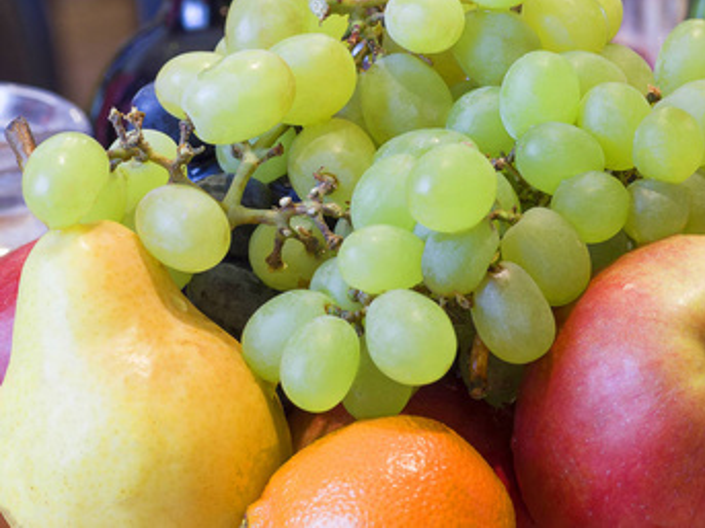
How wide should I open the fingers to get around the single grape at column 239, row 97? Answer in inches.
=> Side to side, the width of the single grape at column 239, row 97 is about 0.7 inches.
